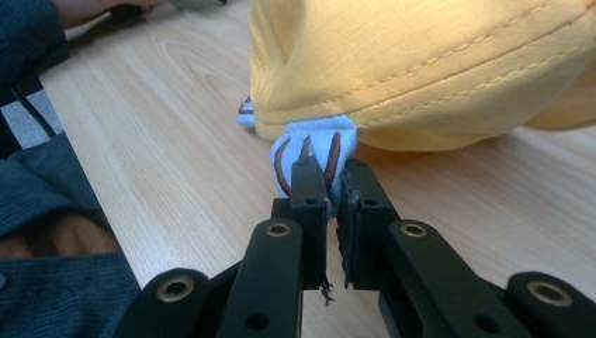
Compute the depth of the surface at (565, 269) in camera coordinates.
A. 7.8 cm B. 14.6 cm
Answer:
B.
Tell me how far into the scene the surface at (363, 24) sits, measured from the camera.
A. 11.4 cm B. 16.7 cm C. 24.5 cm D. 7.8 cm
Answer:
A.
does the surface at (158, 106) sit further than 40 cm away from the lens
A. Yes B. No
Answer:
B.
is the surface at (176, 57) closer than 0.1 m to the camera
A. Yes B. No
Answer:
B.
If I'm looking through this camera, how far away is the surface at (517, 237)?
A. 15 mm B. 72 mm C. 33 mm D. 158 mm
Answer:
D.
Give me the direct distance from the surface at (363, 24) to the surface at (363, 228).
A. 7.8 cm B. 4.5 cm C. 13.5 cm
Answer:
A.
